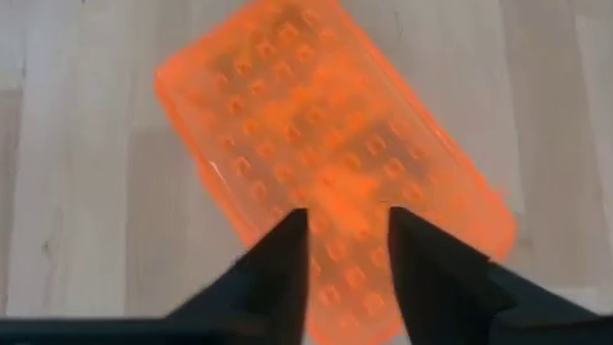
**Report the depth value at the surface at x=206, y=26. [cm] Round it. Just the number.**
32

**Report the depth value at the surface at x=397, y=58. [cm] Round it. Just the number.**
30

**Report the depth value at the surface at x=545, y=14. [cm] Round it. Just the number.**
29

